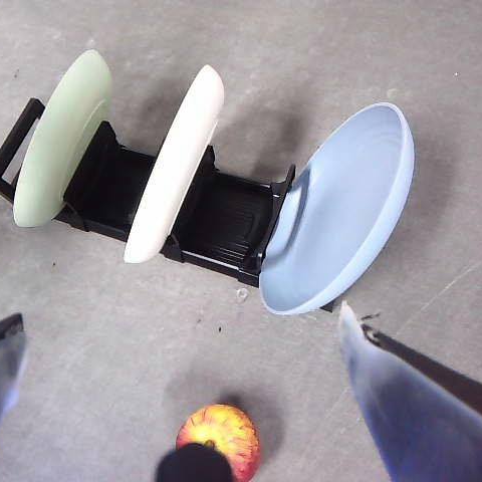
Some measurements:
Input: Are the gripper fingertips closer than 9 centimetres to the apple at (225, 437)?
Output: Yep
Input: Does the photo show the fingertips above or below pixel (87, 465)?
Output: Above
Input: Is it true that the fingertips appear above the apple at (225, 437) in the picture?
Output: Yep
